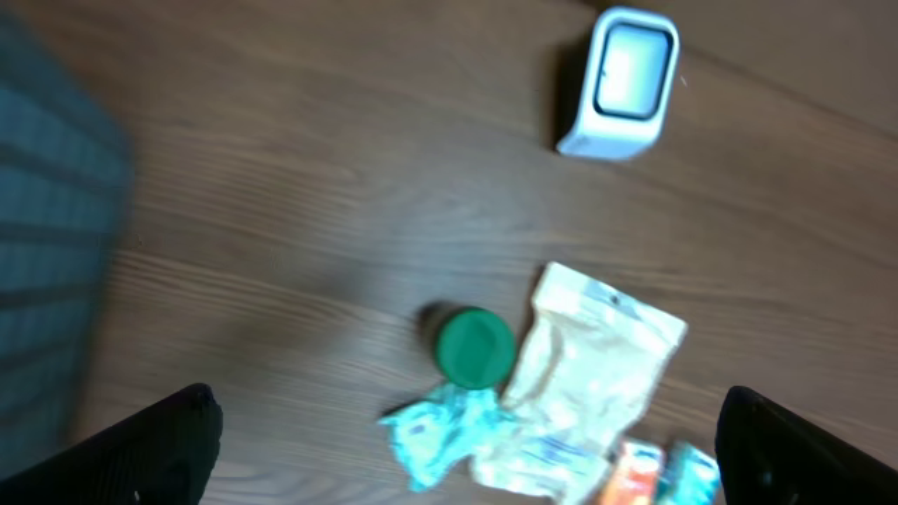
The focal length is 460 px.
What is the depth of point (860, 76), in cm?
59.2
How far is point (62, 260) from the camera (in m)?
0.287
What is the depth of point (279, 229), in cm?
41.7
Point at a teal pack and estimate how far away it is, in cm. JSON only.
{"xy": [444, 425], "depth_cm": 42.4}
